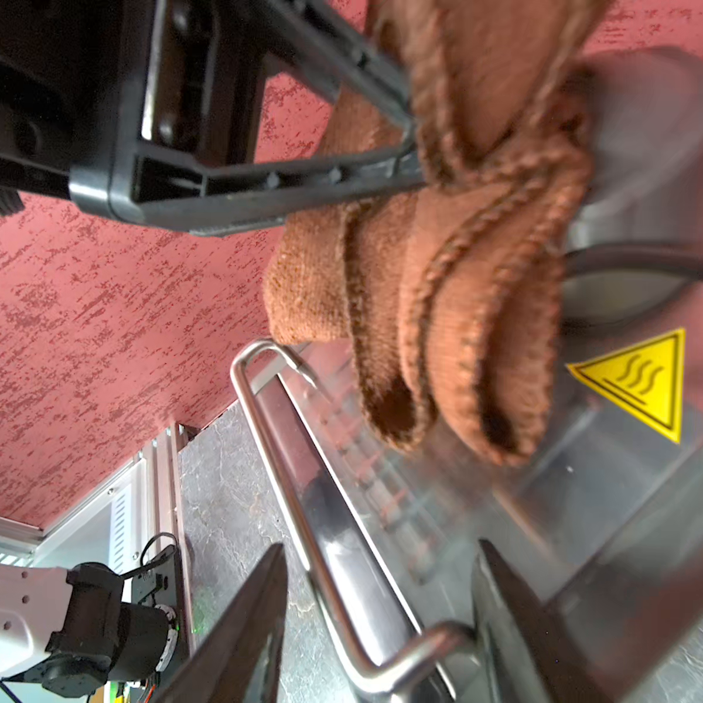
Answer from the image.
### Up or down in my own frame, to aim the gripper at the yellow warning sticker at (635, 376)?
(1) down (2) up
2

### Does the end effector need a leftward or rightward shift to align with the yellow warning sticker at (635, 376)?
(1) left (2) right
2

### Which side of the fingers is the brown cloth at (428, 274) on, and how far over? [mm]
Right 12 millimeters

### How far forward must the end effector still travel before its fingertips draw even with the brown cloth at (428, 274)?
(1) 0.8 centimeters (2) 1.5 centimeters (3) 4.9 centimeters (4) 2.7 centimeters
4

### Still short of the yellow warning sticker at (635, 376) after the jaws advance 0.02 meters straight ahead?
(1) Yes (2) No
1

